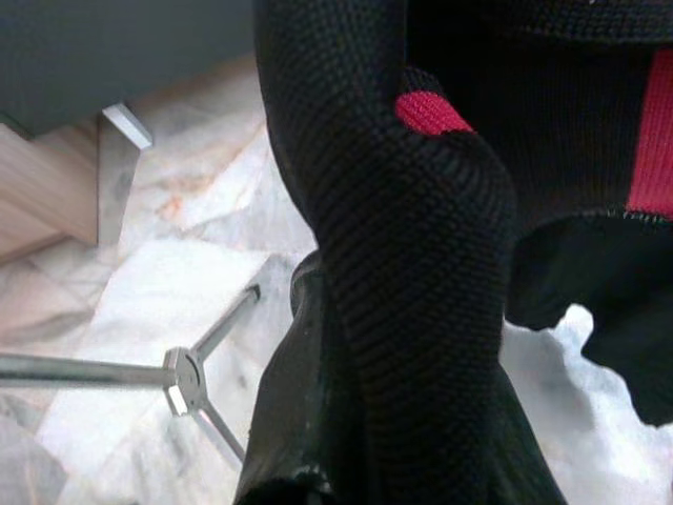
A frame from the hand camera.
Tell me how far into the scene point [289, 255] sits, measured from the camera. -> 85.1 cm
How much farther from the viewer is point [110, 319] than point [177, 355]? -> 39.1 cm
Quick one: depth of point [186, 324]? -> 83.7 cm
Estimate the true distance between point [186, 324] and point [289, 255]. -> 24.6 cm
In this image, is point [643, 149] over 4 cm away from the camera? Return a boolean. -> true
